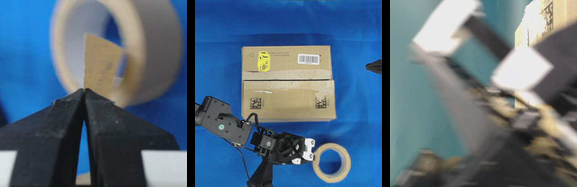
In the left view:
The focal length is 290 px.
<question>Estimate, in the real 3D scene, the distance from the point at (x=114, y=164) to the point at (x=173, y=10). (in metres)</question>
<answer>0.174</answer>
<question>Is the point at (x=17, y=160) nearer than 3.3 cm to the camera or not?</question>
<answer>No</answer>
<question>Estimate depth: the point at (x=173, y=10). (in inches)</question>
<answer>8.4</answer>
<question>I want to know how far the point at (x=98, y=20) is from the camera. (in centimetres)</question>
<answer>25.3</answer>
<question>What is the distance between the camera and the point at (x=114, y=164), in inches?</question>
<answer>2.6</answer>
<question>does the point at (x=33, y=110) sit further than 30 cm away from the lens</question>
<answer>Yes</answer>
